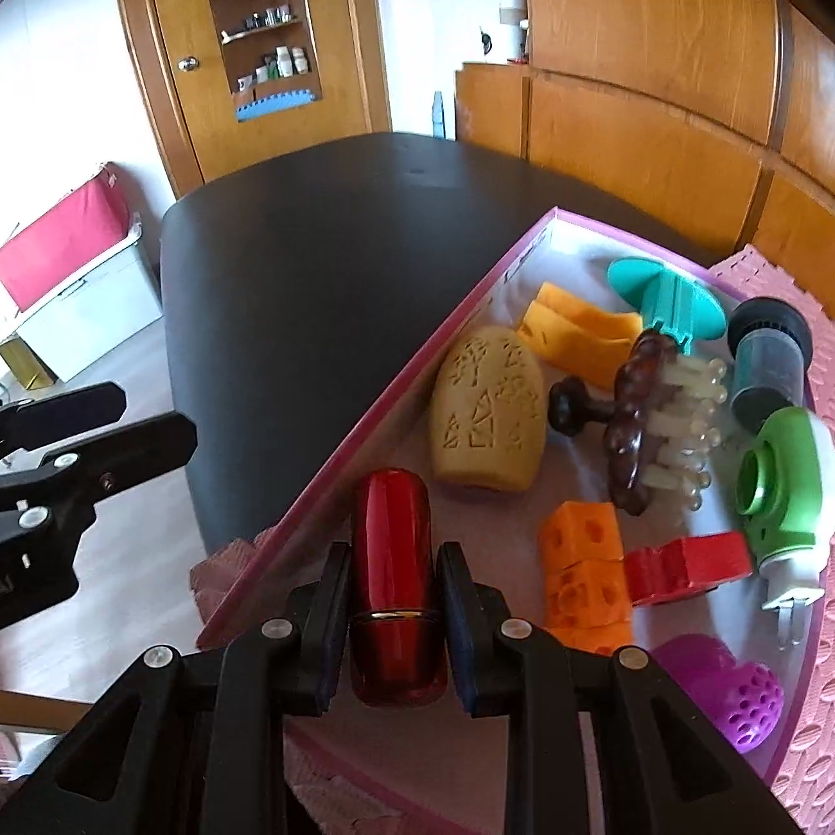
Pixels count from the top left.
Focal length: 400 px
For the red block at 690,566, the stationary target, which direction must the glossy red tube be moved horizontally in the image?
Right

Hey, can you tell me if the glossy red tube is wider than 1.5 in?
No

